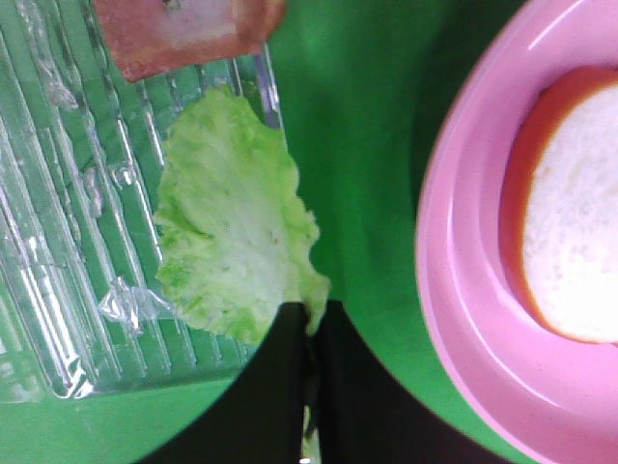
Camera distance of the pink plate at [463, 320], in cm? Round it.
Approximately 18 cm.

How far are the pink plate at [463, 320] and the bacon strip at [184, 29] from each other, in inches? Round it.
Close to 6 in.

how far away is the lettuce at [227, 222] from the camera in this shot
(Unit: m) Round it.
Close to 0.16 m.

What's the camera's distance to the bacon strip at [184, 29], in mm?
I'd estimate 159 mm.

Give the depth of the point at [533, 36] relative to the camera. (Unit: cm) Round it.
Close to 14 cm.

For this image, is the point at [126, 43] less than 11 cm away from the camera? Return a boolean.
False

